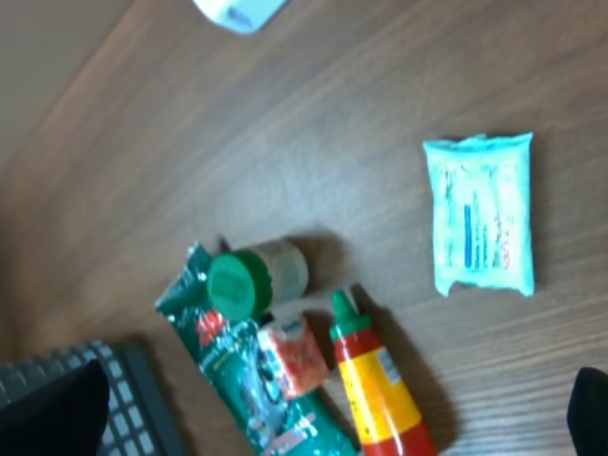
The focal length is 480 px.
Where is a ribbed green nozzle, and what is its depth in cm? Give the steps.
Position in the image: (351, 322)
Opposite edges: (338, 291), (352, 331)
Size in pixels = sqrt((352 - 338)^2 + (331 - 291)^2) = 42 px
Real size: about 4.0 cm
Depth = focal length * real size / size in pixels = 480 * 4.0 / 42 = 45.7 cm
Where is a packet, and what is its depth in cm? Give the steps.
Position in the image: (480, 166)
Opposite edges: (477, 137), (479, 286)
Size in pixels = sqrt((479 - 477)^2 + (286 - 137)^2) = 149 px
Real size: about 11.5 cm
Depth = focal length * real size / size in pixels = 480 * 11.5 / 149 = 37.0 cm
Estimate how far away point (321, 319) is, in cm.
49.5
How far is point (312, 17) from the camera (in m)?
0.455
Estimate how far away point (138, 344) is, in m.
0.692
